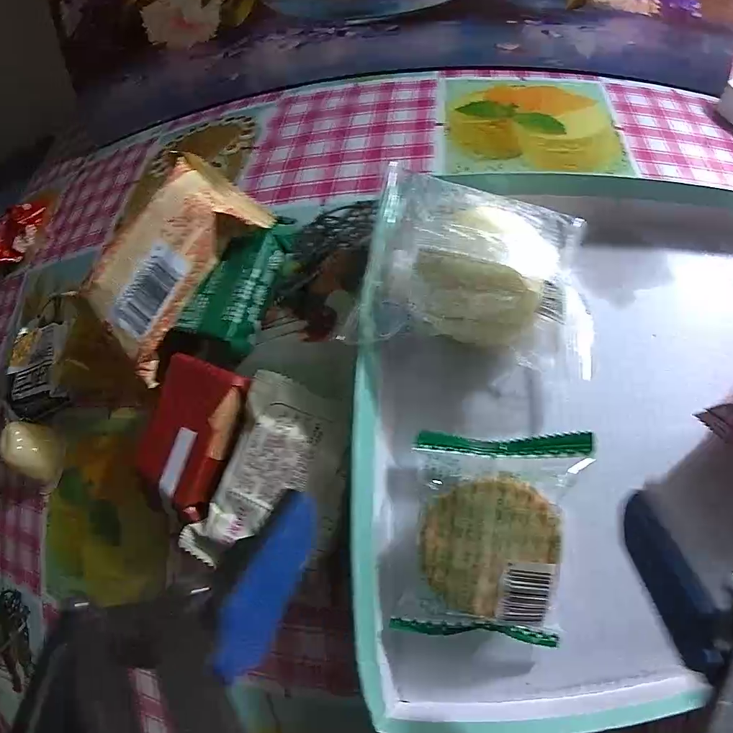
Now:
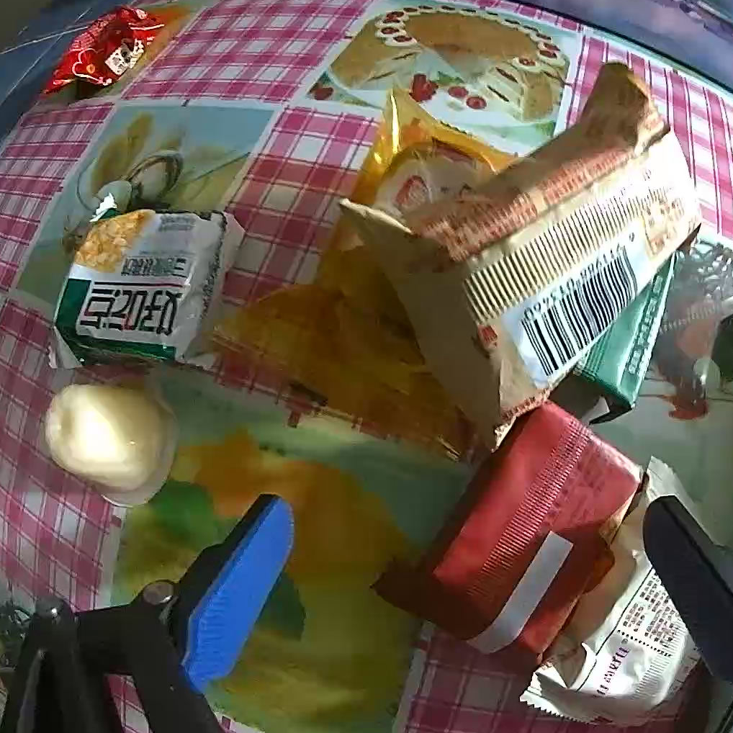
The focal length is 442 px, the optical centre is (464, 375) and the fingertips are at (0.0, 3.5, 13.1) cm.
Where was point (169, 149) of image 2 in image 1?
[54, 292]
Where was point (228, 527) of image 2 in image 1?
[86, 484]
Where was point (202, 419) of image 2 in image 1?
[76, 430]
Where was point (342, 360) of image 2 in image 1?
[97, 370]
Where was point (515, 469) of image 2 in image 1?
[163, 398]
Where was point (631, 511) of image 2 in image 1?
[238, 408]
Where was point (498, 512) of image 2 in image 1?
[158, 426]
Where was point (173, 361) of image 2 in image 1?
[52, 399]
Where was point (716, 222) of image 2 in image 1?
[356, 188]
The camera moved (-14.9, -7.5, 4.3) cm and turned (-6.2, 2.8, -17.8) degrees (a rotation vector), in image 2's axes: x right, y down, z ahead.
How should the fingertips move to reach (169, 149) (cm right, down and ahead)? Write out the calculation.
In image 1: (54, 292)
Lens distortion: too large to triangulate
Depth ≈ 15.2 cm
Right of the camera ≈ -13.8 cm
Down from the camera ≈ -10.6 cm
From the fingertips = (right, down, depth) - fingertips = (-13.8, -10.6, 15.2) - (0.0, 3.5, 13.1) = (-13.8, -14.1, 2.1) cm
If I closed now, would that point be between the fingertips? no
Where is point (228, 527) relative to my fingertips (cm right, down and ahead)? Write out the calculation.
In image 1: (86, 484)
Lens distortion: too large to triangulate
Depth ≈ 12.3 cm
Right of the camera ≈ -7.7 cm
Down from the camera ≈ 4.9 cm
From the fingertips = (right, down, depth) - fingertips = (-7.7, 4.9, 12.3) - (0.0, 3.5, 13.1) = (-7.7, 1.4, -0.8) cm
If I closed now, would that point be between the fingertips? no
